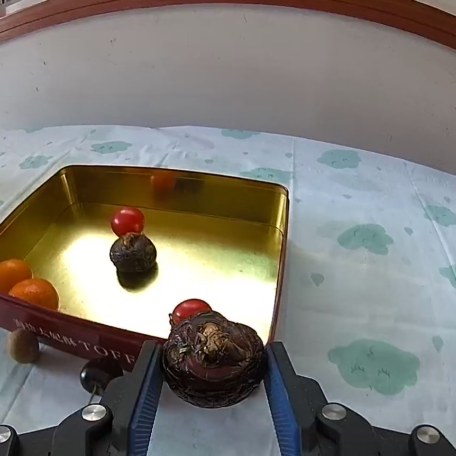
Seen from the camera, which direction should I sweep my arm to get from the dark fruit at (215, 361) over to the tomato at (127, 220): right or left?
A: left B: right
A: left

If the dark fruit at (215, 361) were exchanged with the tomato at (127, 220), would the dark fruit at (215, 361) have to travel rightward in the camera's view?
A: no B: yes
A: no

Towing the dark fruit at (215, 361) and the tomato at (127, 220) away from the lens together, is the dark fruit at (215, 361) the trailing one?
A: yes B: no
A: yes

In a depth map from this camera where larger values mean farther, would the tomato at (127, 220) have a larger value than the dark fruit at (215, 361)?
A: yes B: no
A: yes

